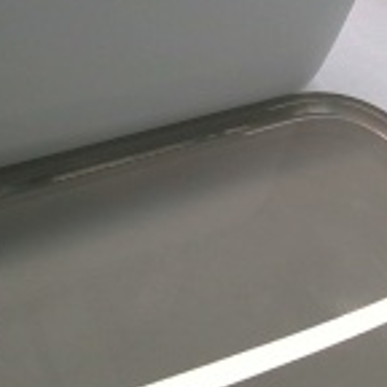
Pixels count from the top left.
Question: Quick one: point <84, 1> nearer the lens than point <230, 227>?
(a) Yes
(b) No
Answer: (a) Yes

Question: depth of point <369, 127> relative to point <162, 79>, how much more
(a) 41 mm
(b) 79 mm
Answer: (a) 41 mm

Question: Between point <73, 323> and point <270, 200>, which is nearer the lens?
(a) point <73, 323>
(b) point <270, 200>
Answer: (a) point <73, 323>

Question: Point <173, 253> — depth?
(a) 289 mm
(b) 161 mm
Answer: (b) 161 mm

